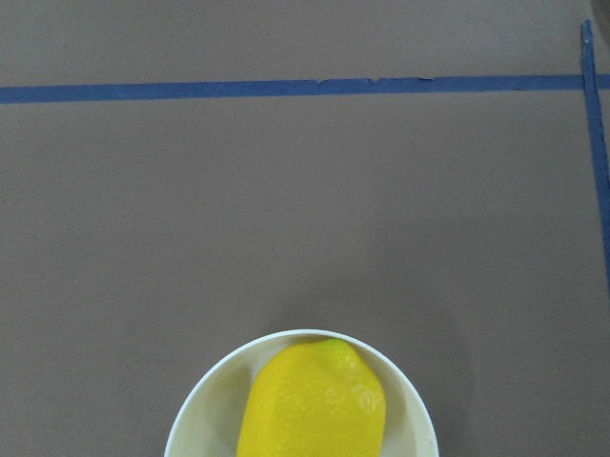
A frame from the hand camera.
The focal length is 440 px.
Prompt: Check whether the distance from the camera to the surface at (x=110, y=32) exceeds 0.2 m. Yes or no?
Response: yes

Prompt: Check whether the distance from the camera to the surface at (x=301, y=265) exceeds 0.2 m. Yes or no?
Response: yes

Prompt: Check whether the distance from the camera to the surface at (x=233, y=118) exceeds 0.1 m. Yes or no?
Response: yes

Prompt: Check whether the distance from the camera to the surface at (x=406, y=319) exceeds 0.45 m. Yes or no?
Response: no

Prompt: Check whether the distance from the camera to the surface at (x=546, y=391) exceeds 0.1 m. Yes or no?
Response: yes

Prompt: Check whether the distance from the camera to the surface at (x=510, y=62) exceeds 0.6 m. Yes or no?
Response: no

